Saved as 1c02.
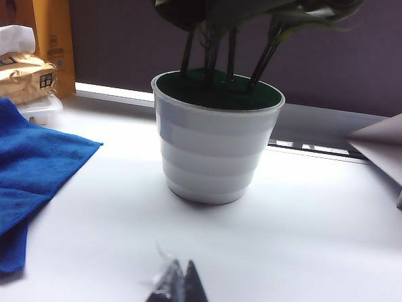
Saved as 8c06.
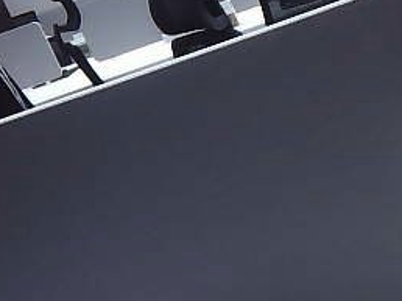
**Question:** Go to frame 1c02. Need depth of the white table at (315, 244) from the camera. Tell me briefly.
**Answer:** Roughly 0.344 meters from the viewpoint.

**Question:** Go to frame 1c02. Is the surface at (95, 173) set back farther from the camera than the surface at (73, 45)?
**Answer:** No.

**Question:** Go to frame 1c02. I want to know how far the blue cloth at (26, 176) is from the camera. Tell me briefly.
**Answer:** 0.397 meters from the camera.

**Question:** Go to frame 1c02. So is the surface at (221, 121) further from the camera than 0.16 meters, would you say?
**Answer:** Yes.

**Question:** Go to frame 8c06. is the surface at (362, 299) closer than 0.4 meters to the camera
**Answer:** No.

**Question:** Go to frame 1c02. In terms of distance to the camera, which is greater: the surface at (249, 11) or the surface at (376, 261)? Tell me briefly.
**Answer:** the surface at (376, 261)

